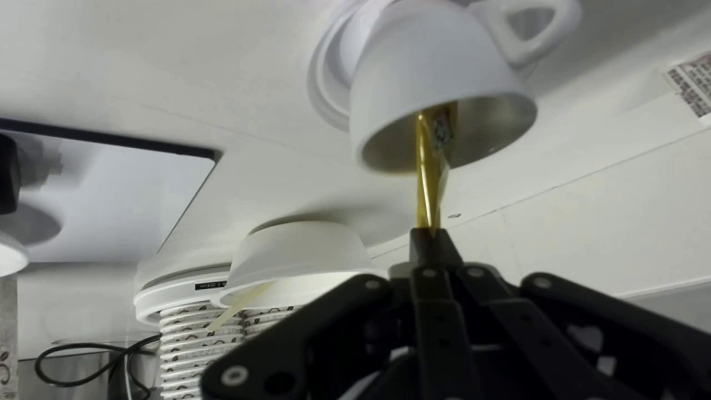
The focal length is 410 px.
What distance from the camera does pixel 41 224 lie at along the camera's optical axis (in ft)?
0.842

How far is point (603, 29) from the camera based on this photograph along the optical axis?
0.581 feet

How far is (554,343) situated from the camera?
0.088 meters

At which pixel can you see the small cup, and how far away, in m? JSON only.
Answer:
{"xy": [425, 69], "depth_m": 0.116}

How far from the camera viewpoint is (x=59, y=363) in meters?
0.935

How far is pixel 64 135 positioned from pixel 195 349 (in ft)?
0.995

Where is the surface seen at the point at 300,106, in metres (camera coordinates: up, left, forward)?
(0.045, 0.027, 0.194)

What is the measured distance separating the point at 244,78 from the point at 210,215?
16.0cm

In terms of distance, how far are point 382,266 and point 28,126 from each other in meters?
0.386

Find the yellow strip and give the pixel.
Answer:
(429, 171)

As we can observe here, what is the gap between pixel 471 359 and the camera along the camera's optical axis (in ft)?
0.268

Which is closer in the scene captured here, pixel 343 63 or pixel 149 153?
pixel 343 63

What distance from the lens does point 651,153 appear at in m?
0.318

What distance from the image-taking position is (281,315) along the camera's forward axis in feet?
1.529

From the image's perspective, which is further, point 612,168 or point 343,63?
point 612,168

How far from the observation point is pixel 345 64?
0.156 metres

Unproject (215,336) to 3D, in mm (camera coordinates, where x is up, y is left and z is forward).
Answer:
(-142, 150, 430)

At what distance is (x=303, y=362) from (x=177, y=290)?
374mm

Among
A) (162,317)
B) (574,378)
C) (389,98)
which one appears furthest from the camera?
(162,317)
